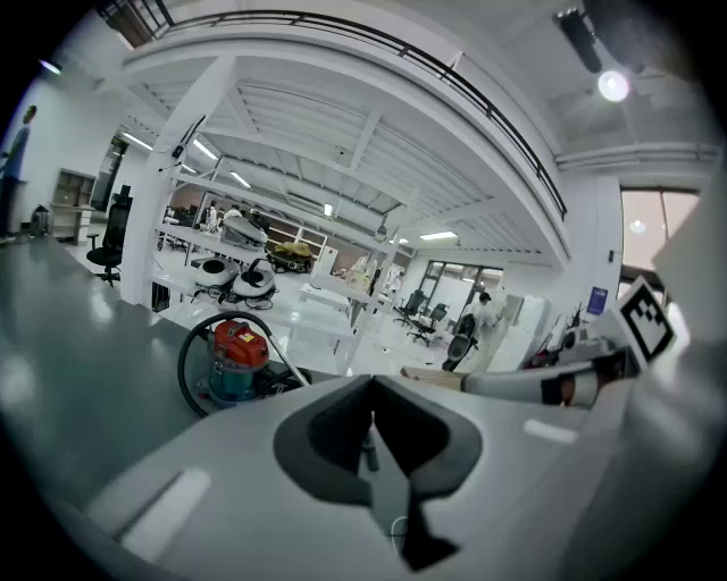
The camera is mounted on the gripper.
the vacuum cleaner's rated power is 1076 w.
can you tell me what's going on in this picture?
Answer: it's a fisheye view from a gripper over a pale surface, looking out at a large white workspace with a vacuum cleaner, office chairs, a few people and an upper level with a railing.
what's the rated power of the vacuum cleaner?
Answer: the vacuum cleaner is rated at 1076 w.
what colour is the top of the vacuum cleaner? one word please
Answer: red
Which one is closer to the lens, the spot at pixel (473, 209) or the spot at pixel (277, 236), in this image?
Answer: The nearer one is the spot at pixel (473, 209).
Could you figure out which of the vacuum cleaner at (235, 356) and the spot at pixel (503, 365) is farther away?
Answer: The spot at pixel (503, 365) sits farther back.
